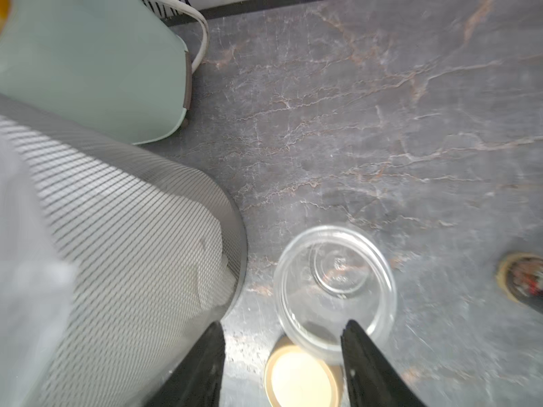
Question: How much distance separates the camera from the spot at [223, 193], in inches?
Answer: Around 10.9 in.

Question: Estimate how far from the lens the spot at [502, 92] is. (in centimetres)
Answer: Approximately 19.6 cm.

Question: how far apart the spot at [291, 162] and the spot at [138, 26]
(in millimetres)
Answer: Roughly 202 mm.

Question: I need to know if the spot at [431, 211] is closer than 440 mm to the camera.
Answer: Yes.

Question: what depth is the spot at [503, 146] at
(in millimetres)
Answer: Close to 194 mm.

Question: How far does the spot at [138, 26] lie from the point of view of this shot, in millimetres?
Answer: About 237 mm from the camera.

